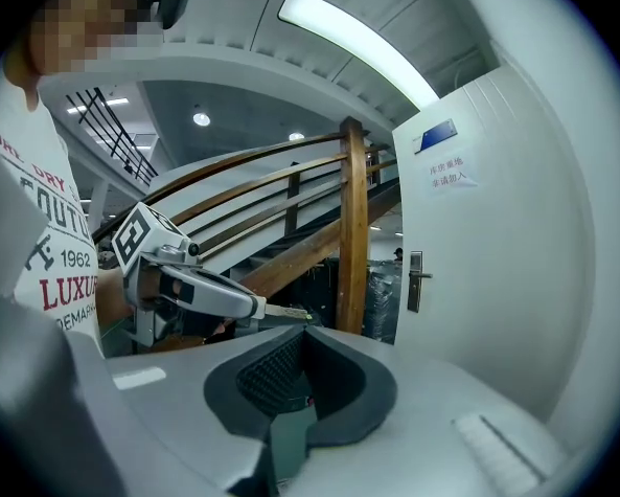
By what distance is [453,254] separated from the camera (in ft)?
1.978

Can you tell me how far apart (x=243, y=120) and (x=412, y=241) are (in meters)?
2.770

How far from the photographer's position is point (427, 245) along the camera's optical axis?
742 millimetres

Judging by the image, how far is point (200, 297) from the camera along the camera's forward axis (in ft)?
0.451

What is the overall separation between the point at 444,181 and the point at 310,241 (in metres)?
0.903

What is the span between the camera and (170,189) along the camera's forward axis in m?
0.674

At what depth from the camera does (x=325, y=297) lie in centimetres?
168.8

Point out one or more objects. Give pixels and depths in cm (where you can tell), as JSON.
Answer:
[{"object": "door handle", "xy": [416, 280], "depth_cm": 77.6}, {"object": "key", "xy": [288, 314]}]

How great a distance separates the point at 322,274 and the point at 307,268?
0.588 m

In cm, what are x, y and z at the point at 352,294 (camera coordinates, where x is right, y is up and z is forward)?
(31.1, -33.4, 109.9)

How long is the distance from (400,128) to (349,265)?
105.5 centimetres

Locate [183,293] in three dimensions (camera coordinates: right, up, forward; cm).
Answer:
(-12.9, -4.5, 13.3)

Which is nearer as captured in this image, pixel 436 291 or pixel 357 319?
pixel 436 291

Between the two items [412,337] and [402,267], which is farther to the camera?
[402,267]

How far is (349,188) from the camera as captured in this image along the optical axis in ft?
3.826

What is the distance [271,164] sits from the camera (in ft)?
8.000

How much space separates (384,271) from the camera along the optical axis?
1491 millimetres

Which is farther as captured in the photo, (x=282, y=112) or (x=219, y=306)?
(x=282, y=112)
